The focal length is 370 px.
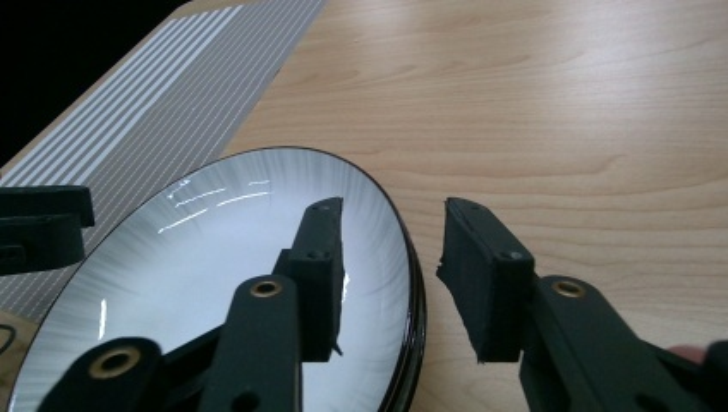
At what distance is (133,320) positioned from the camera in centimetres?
19.2

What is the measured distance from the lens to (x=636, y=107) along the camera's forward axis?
0.677 ft

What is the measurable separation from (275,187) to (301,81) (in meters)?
0.168

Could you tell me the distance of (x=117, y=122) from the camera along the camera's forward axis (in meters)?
0.407

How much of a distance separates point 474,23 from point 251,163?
8.89 inches

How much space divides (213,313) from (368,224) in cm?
9.6

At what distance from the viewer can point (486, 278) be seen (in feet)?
0.247

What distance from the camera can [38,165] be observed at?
40.3cm

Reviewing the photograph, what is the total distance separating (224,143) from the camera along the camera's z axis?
314mm

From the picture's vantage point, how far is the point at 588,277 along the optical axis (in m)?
0.160

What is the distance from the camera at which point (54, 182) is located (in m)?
0.368

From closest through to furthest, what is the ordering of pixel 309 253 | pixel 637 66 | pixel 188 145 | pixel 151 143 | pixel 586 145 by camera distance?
pixel 309 253
pixel 586 145
pixel 637 66
pixel 188 145
pixel 151 143

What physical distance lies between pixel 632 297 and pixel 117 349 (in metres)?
0.175

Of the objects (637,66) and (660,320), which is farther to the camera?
(637,66)

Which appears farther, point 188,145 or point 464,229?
point 188,145

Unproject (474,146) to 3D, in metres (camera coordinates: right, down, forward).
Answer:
(0.067, -0.036, 0.226)

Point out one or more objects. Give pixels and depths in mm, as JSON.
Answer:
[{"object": "plate", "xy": [213, 256], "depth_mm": 206}]

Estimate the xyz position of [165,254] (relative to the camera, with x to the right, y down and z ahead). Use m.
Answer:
(-0.111, 0.028, 0.208)
